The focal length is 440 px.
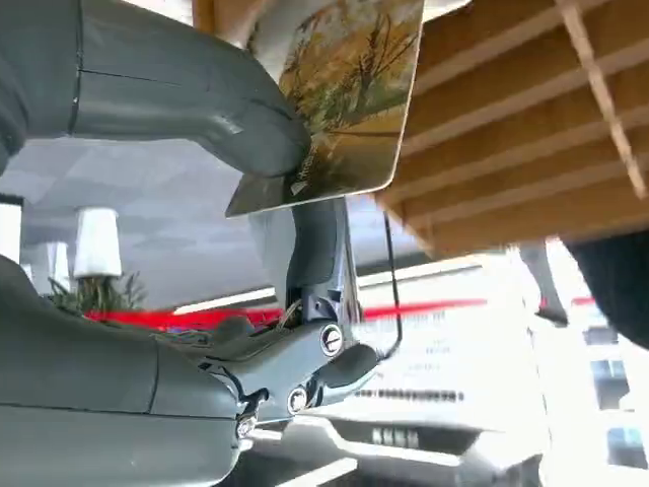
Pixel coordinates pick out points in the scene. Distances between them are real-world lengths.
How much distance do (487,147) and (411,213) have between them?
0.058 meters

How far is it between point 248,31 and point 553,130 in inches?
4.77

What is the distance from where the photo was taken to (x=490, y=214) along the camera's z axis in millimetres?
238

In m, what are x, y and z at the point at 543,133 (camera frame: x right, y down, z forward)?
(0.085, -0.043, 0.179)

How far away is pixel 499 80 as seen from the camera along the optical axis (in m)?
0.166

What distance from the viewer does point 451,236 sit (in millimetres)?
251

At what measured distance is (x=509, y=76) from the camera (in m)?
0.164

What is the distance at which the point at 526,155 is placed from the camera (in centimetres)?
18.6

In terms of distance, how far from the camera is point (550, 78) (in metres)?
0.155

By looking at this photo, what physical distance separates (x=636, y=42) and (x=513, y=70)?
0.115 ft

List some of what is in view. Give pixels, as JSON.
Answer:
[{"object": "card", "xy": [345, 96]}]

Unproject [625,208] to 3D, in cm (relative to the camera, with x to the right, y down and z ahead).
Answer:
(13.1, -1.5, 20.3)

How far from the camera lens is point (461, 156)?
0.198m

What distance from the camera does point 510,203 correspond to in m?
0.231
